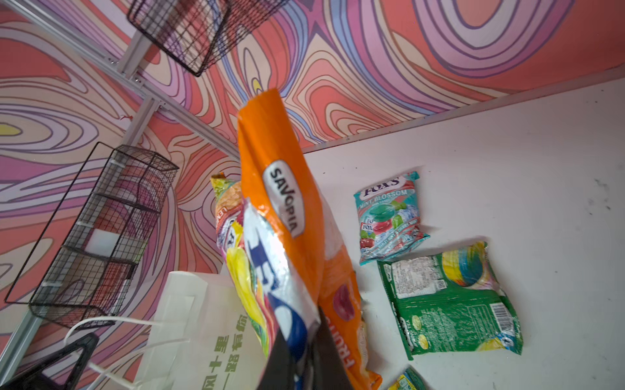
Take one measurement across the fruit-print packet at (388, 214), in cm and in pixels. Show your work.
True span ≈ 13.7 cm
Edges: (383, 181), (395, 255)
Span in the image = √((395 − 383)² + (255 − 181)²) = 75 px
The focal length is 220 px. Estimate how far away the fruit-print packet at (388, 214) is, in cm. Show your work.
Depth = focal length × true span / span in the image = 220 × 13.7 / 75 = 40.2 cm
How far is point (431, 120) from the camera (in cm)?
48.2
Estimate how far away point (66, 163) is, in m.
0.524
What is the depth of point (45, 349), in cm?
48.5
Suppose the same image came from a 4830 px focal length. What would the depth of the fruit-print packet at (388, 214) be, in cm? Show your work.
Depth = focal length × true span / span in the image = 4830 × 13.7 / 75 = 882.3 cm
